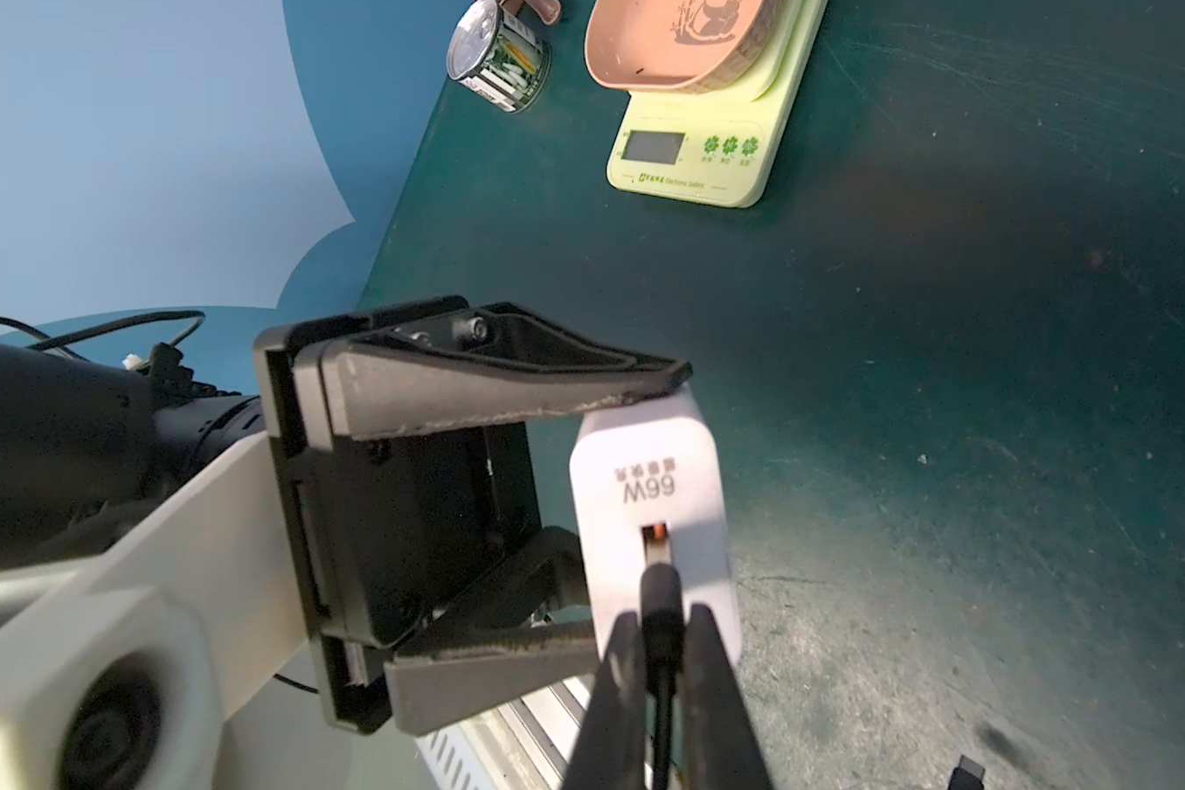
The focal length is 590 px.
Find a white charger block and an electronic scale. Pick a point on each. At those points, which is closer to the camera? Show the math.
White charger block: at (642, 461), depth: about 11.2 cm
Electronic scale: at (694, 148), depth: about 38.4 cm
Compare the depths: 11.2 < 38.4
Closer: white charger block
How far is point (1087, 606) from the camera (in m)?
0.220
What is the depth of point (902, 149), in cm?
31.2
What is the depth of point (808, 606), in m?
0.284
